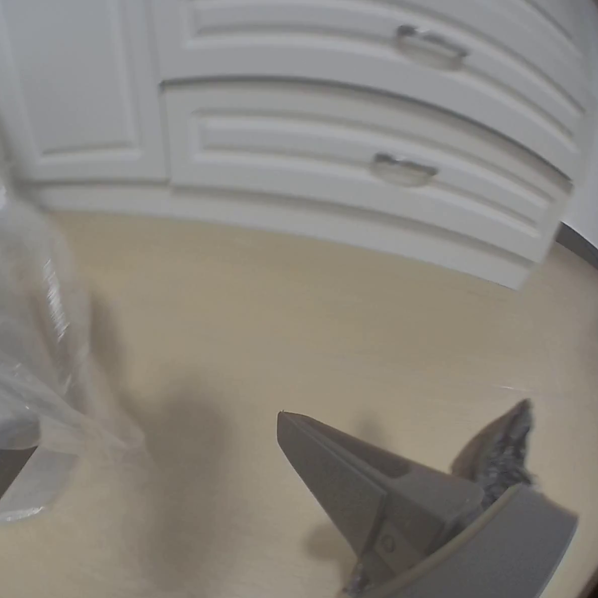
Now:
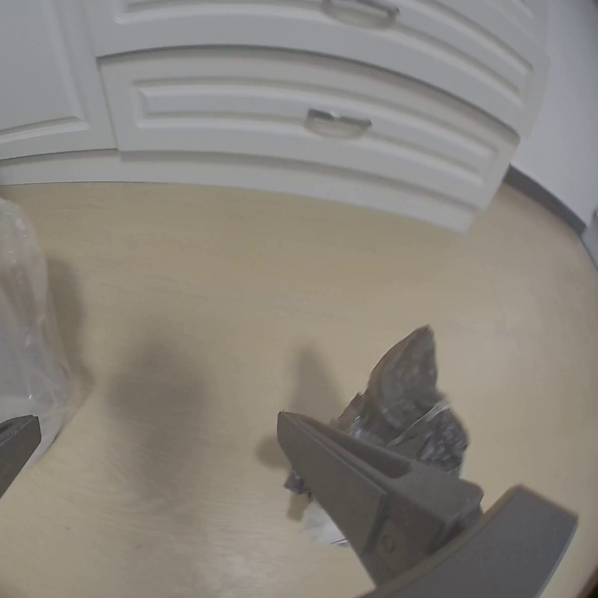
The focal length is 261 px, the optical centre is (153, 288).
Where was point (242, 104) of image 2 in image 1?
[307, 144]
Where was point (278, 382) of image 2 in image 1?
hidden
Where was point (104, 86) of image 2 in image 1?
[165, 113]
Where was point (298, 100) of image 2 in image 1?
[364, 142]
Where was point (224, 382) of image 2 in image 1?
[276, 458]
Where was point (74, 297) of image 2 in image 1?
[106, 334]
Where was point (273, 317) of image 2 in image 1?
[335, 384]
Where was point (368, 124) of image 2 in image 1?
[434, 172]
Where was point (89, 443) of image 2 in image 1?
[101, 512]
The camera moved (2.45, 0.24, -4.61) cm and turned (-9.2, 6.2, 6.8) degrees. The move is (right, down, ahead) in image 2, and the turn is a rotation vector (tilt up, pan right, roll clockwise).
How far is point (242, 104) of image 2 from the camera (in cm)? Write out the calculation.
Match in image 1: (307, 144)
Lens distortion: too large to triangulate
Estimated depth ≈ 35.9 cm
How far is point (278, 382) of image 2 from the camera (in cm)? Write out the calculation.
Match in image 1: hidden, so can't triangulate
Estimated depth ≈ 26.8 cm
